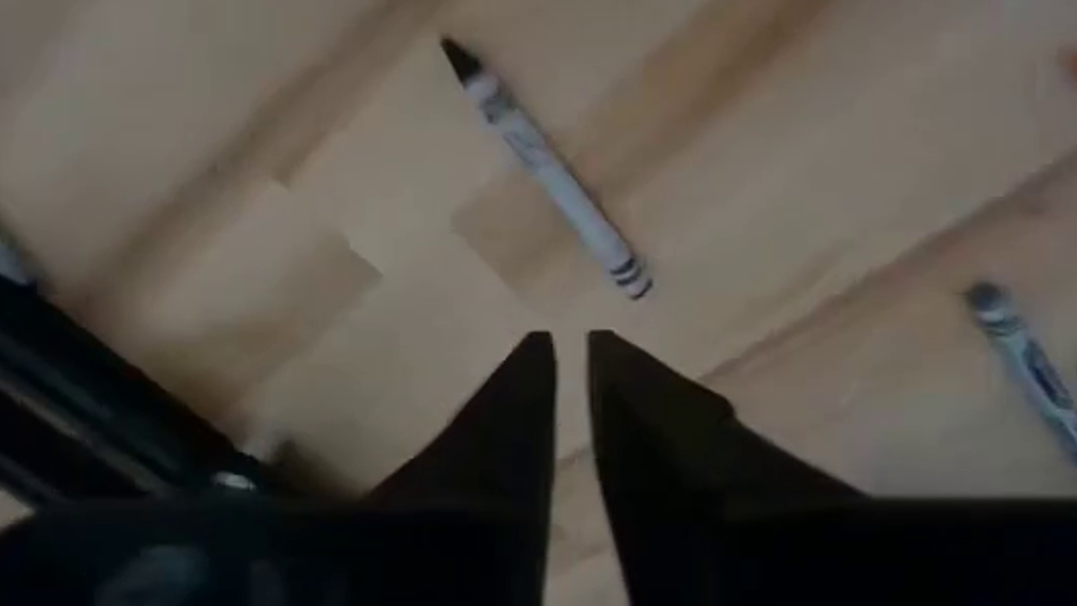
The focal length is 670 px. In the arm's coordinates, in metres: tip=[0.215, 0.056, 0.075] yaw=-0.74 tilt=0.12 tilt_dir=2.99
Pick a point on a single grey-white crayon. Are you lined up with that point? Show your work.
Single grey-white crayon: at (543, 170)
Spot straight below the gripper: (583, 189)
Error right in the picture: about -0.012 m
Error up in the picture: about 0.005 m
Picture right, in the arm's axes = (cos(yaw), sin(yaw)) = (cos(-0.74), sin(-0.74)) = (0.738, -0.674)
Picture up, in the arm's axes = (-sin(yaw), cos(yaw)) = (0.674, 0.738)
Move = error right * picture right + error up * picture up = -0.012 * (0.738, -0.674) + 0.005 * (0.674, 0.738) = (-0.005, 0.012) m
New position = tip + move = (0.215, 0.056) + (-0.005, 0.012) = (0.210, 0.068) m
Distance to move = sqrt((-0.005)^2 + 0.012^2) = 0.013 m
Lined up (within 0.02 m)? 0.013 < 0.02, so yes
